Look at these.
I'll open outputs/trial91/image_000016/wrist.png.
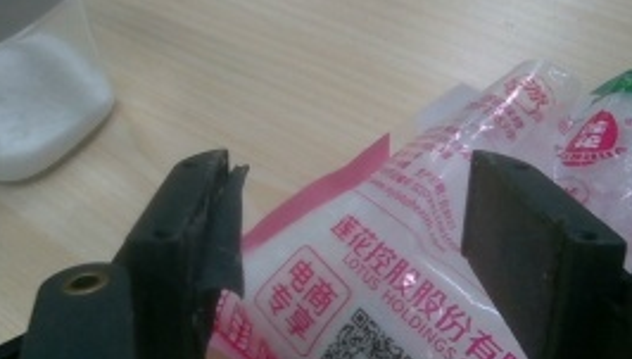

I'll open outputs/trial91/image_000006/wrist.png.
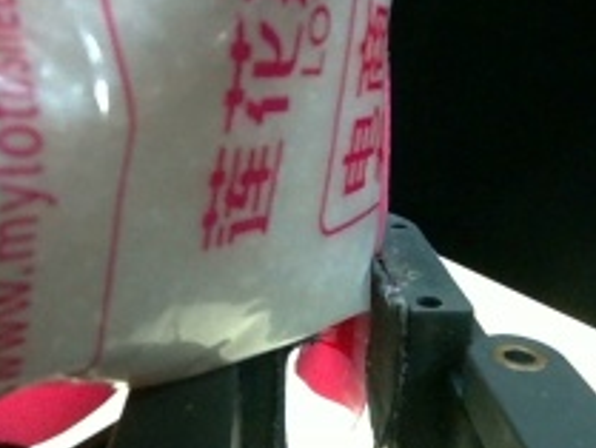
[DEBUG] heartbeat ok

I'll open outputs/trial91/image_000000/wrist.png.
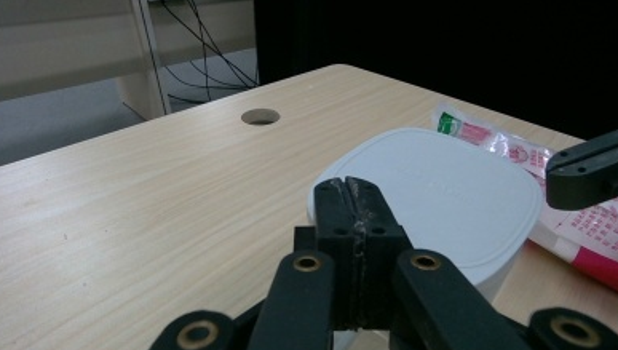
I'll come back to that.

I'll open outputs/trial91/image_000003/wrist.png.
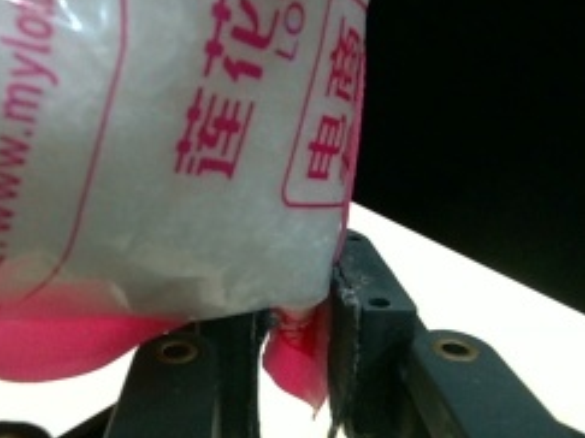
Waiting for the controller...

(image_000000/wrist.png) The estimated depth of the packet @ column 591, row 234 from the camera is 21 cm.
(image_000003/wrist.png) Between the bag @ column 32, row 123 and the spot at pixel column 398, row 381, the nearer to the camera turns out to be the bag @ column 32, row 123.
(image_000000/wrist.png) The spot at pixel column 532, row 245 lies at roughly 27 cm from the camera.
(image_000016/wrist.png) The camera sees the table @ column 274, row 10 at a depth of 31 cm.
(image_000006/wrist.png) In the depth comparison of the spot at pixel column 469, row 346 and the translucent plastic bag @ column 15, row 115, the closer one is the translucent plastic bag @ column 15, row 115.
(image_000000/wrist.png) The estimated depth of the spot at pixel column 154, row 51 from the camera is 144 cm.
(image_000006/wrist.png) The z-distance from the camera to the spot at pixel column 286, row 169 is 6 cm.
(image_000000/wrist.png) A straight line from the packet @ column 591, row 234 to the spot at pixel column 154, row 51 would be 157 cm long.
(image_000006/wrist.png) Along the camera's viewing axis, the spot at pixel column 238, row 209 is 6 cm out.
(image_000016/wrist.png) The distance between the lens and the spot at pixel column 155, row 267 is 7 cm.
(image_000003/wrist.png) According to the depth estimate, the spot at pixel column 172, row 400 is 6 cm from the camera.
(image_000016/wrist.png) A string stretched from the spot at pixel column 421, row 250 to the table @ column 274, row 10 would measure 21 cm.
